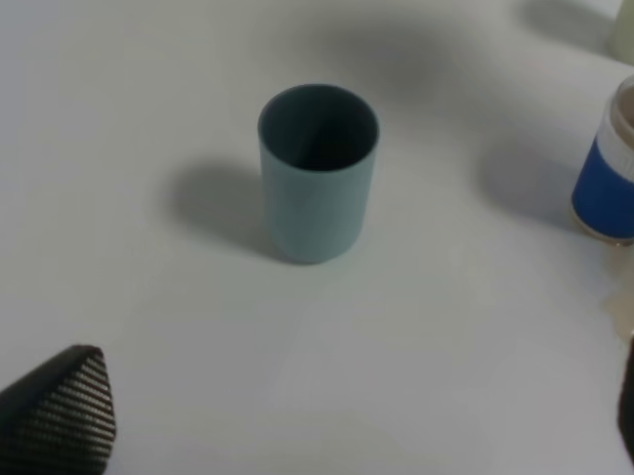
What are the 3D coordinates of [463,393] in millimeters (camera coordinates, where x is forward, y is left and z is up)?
(341, -80, -85)

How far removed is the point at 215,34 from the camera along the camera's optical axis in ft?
1.785

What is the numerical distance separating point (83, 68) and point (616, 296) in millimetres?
429

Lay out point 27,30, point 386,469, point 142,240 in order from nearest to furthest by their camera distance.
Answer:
point 386,469 < point 142,240 < point 27,30

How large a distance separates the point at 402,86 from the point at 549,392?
0.272 meters

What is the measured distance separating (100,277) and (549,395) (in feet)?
0.880

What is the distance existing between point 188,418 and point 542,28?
1.506 ft

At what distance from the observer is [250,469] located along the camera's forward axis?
311 mm

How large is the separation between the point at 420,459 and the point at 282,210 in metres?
0.152

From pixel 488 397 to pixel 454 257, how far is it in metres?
0.096

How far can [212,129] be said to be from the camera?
46.9cm

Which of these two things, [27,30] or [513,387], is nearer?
[513,387]

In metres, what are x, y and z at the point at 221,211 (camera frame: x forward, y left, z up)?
(0.419, 0.064, 0.018)

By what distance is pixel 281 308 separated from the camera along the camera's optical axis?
1.221 feet

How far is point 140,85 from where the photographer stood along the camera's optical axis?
498 mm

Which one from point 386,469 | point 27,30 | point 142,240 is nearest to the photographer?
point 386,469

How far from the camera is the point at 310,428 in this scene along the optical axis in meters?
0.326

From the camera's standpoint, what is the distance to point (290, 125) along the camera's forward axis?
14.42 inches

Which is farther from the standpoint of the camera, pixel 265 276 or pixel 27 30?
pixel 27 30

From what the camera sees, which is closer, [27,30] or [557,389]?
[557,389]

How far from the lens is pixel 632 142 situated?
1.156ft

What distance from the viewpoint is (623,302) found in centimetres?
38.3

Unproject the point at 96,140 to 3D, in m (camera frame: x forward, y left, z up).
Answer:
(0.458, 0.160, 0.071)
